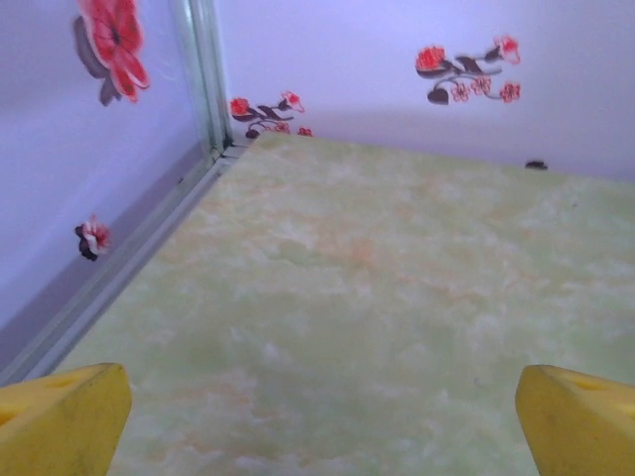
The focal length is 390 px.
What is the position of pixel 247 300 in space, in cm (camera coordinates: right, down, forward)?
(-5.4, 4.9, 30.1)

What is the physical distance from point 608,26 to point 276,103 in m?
0.35

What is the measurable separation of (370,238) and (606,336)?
0.19 meters

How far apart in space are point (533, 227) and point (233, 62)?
39.0cm

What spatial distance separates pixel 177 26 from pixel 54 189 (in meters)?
0.23

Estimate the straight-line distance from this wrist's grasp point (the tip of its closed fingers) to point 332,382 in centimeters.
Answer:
16.8

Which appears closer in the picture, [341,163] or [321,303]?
[321,303]

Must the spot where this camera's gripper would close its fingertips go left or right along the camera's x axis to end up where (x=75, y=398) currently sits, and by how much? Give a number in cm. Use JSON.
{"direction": "left", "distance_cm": 4.8}

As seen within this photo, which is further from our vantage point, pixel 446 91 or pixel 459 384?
pixel 446 91

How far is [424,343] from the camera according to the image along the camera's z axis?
0.27 metres

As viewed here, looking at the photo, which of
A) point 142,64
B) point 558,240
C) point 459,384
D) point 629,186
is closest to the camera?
point 459,384

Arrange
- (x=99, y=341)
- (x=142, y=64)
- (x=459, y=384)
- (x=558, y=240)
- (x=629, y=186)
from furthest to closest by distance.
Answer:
(x=629, y=186), (x=142, y=64), (x=558, y=240), (x=99, y=341), (x=459, y=384)

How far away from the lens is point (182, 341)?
27.3cm

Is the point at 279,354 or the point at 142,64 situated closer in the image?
the point at 279,354

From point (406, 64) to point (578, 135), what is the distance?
0.21 meters

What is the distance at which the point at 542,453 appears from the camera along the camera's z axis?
0.09 metres

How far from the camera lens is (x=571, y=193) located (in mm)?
411

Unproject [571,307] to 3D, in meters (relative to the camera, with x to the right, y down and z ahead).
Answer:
(0.195, 0.054, 0.297)

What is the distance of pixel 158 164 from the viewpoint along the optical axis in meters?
0.45

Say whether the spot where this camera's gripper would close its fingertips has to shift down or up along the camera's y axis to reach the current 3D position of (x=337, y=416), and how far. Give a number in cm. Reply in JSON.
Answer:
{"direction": "down", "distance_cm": 7.8}

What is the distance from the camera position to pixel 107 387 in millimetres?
86

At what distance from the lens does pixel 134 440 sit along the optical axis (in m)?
0.22

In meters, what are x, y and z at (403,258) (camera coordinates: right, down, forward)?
(0.074, 0.018, 0.338)

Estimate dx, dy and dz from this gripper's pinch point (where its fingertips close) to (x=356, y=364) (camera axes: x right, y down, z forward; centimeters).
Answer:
(2.5, 5.5, 16.6)

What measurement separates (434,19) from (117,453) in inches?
17.80

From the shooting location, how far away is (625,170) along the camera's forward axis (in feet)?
1.43

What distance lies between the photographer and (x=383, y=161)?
460 millimetres
